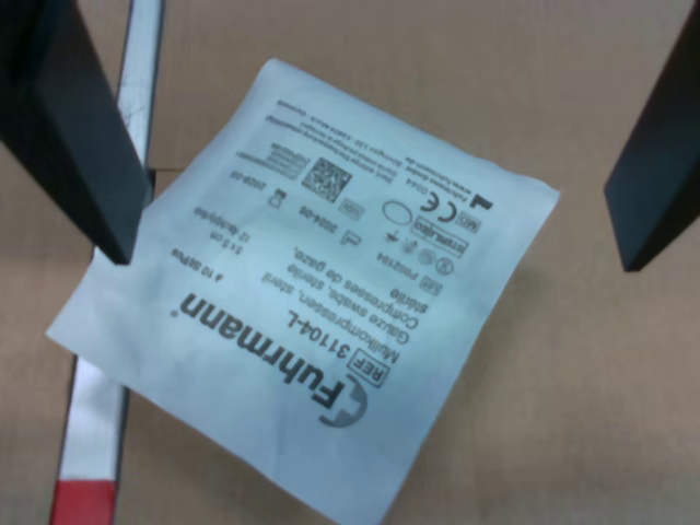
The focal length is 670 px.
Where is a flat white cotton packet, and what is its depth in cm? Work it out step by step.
Pixel: (307, 317)
Opposite edges: (163, 193), (462, 366)
Span in the image = sqrt((462 - 163)^2 + (366 - 193)^2) = 345 px
Physical span: about 7.1 cm
Distance = focal length * physical span / span in the image = 670 * 7.1 / 345 = 13.8 cm
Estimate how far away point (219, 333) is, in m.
0.13
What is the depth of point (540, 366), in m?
0.16
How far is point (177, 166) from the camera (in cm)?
17.2
